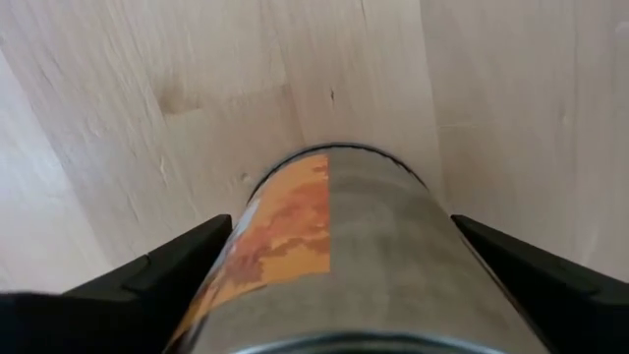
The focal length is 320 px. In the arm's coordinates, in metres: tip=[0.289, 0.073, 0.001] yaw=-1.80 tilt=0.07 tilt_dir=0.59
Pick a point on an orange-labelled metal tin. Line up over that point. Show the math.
Orange-labelled metal tin: at (334, 257)
Spot straight below the gripper: (342, 208)
Error right in the image: about -0.004 m
Error up in the image: about 0.018 m (measured in the arm's xy plane; from this camera angle, the point appears below the landing spot)
Image right, in the arm's axes = (cos(yaw), sin(yaw)) = (cos(-1.80), sin(-1.80)) = (-0.227, -0.974)
Image up, in the arm's axes = (-sin(yaw), cos(yaw)) = (0.974, -0.227)
Move = error right * image right + error up * image up = -0.004 * (-0.227, -0.974) + 0.018 * (0.974, -0.227) = (0.018, 0.000) m
Goal = tip + move = (0.289, 0.073) + (0.018, 0.000) = (0.307, 0.073) m
Length of the move = sqrt(0.018^2 + 0.000^2) = 0.018 m
Lined up already (within 0.02 m)? 0.018 < 0.02, so yes
